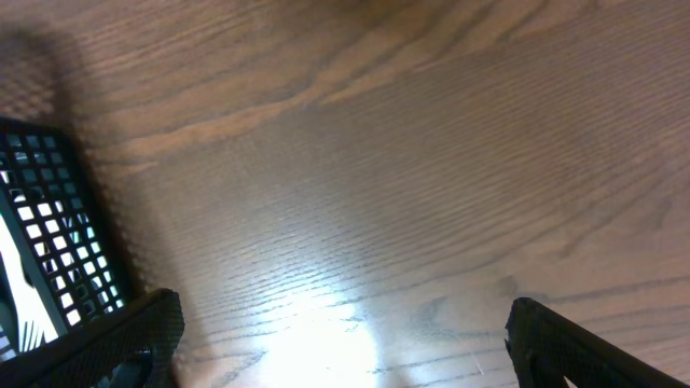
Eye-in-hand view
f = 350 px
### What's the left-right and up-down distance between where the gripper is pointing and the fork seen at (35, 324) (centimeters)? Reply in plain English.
Move 26.0 cm to the left and 15.2 cm down to align with the fork seen at (35, 324).

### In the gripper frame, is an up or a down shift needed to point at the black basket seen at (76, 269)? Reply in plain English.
For pointing at the black basket seen at (76, 269), the required vertical shift in the end effector's frame is down.

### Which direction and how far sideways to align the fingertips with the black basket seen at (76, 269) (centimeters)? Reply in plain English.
About 18.6 cm to the left.

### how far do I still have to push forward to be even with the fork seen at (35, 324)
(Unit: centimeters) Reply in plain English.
Still 14.6 cm.

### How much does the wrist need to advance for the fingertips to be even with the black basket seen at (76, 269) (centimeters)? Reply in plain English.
Roughly 12.4 cm ahead of the tips.

